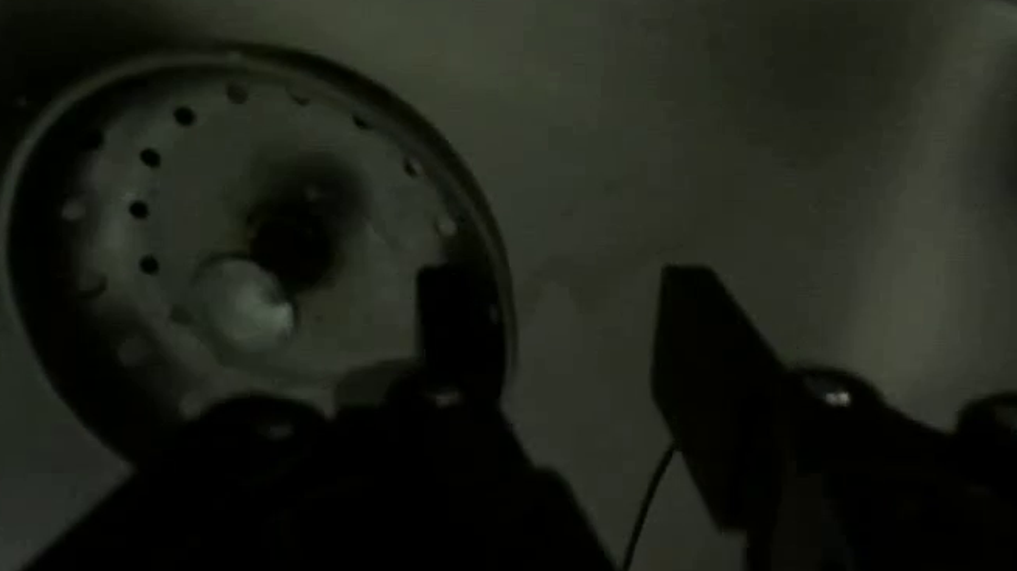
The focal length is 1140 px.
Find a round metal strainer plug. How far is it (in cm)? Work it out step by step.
Pixel: (235, 199)
Opposite edges: (4, 286), (474, 183)
Size in pixels = sqrt((474 - 4)^2 + (286 - 183)^2) = 481 px
True size: about 7.4 cm
Distance = focal length * true size / size in pixels = 1140 * 7.4 / 481 = 17.5 cm
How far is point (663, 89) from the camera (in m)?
0.25
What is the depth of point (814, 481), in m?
0.11
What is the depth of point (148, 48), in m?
0.19
